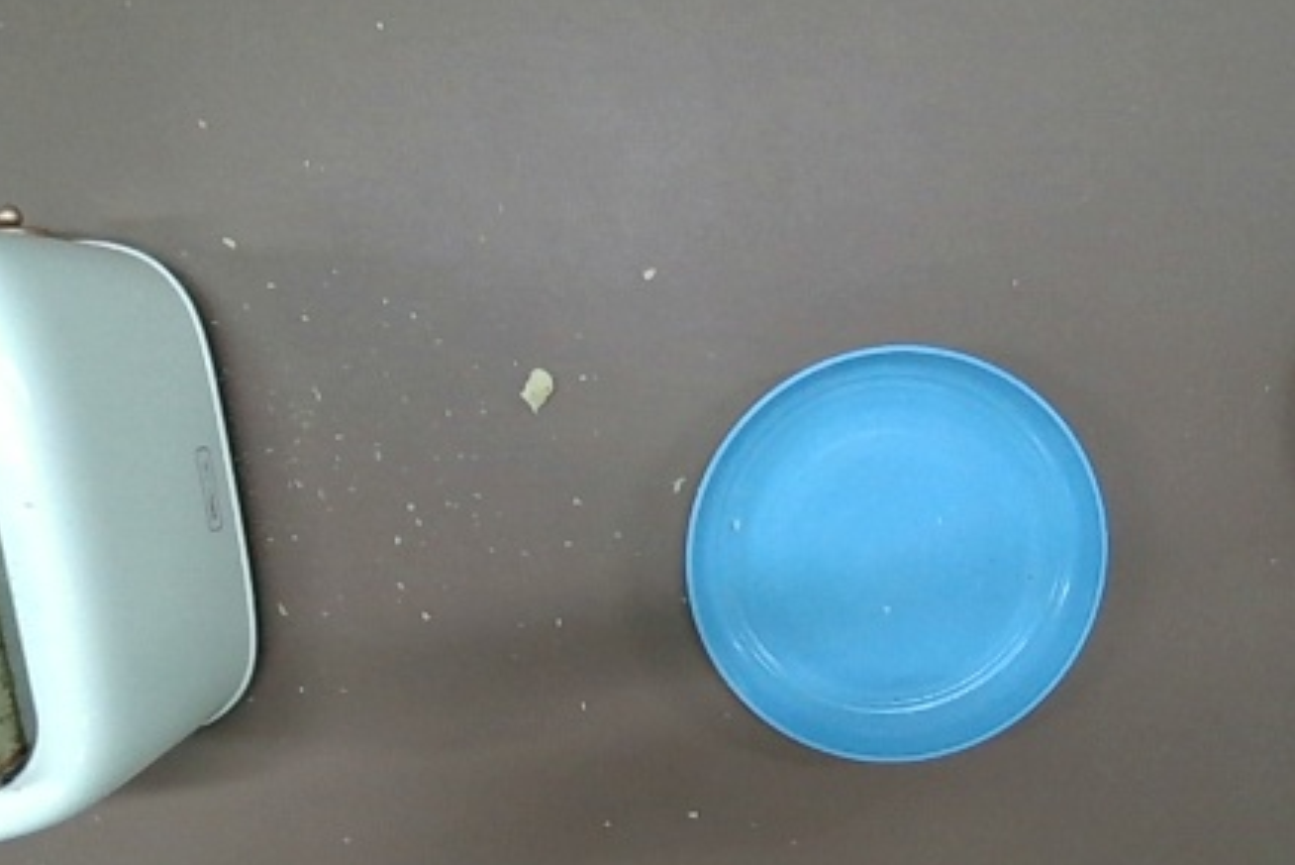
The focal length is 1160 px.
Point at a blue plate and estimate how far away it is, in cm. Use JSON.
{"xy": [901, 533], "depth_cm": 55.8}
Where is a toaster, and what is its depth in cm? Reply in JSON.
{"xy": [49, 355], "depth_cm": 40.2}
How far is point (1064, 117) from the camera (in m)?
0.534
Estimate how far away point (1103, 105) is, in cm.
53.4
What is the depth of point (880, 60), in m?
0.529
